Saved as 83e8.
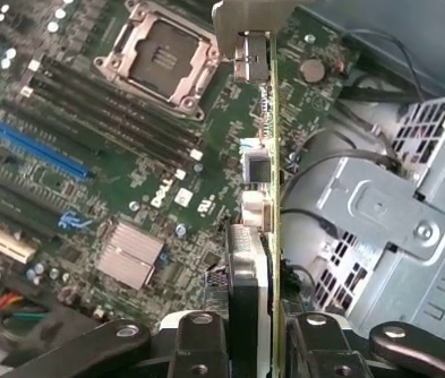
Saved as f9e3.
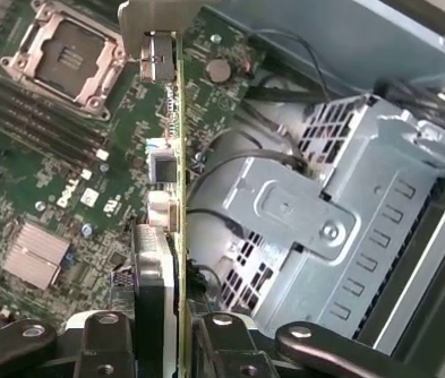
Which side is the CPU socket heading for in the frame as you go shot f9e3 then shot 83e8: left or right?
Right.
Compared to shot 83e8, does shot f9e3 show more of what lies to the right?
Yes.
